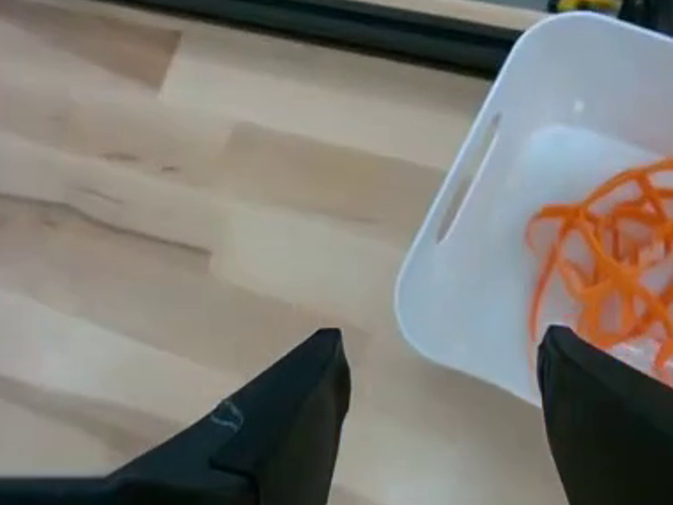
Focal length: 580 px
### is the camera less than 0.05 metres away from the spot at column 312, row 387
nope

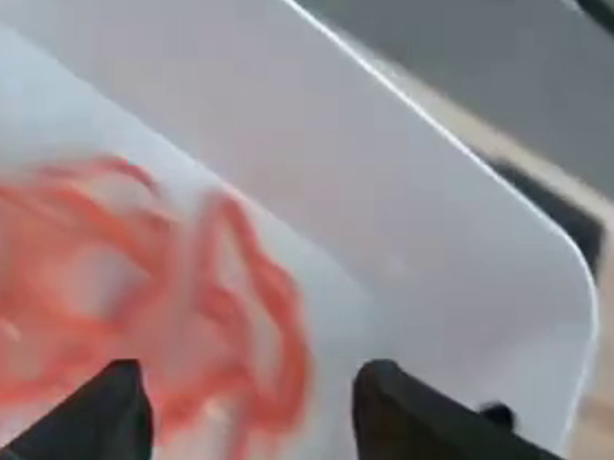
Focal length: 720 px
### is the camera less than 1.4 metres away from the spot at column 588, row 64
nope

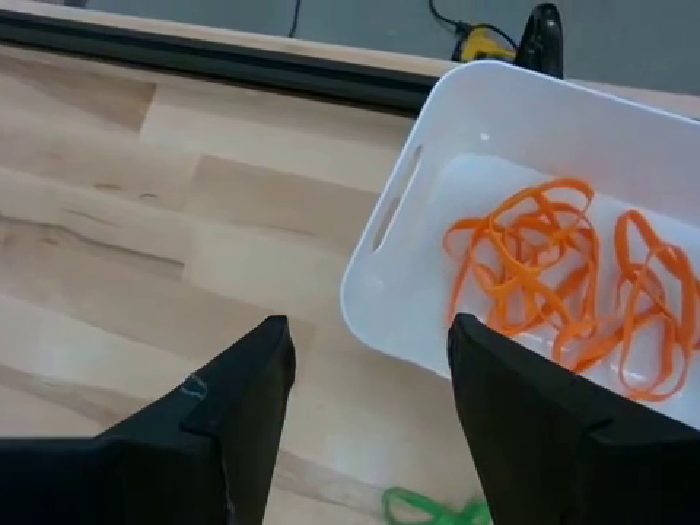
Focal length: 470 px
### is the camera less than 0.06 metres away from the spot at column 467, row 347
nope

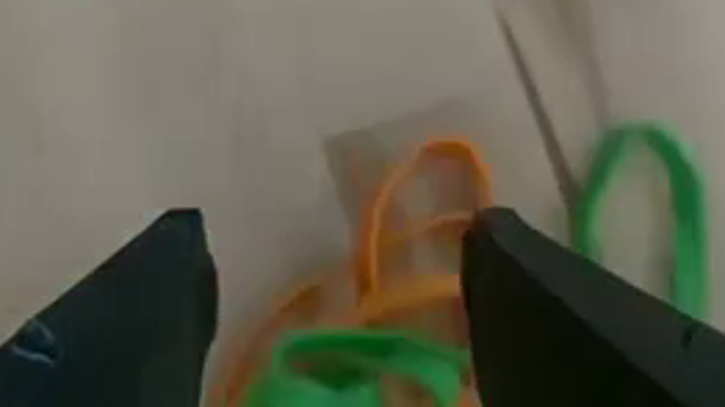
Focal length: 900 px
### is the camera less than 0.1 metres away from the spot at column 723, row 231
nope

